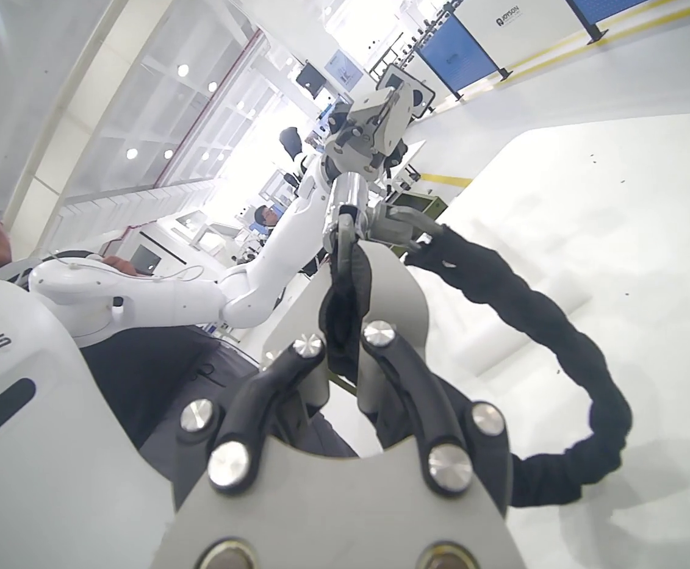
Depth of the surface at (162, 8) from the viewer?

about 120.1 inches

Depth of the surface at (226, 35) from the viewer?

about 183.0 inches

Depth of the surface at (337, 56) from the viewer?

about 178.0 inches

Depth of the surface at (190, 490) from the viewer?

about 2.3 inches

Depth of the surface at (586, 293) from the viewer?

about 11.8 inches

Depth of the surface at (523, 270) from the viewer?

about 14.4 inches

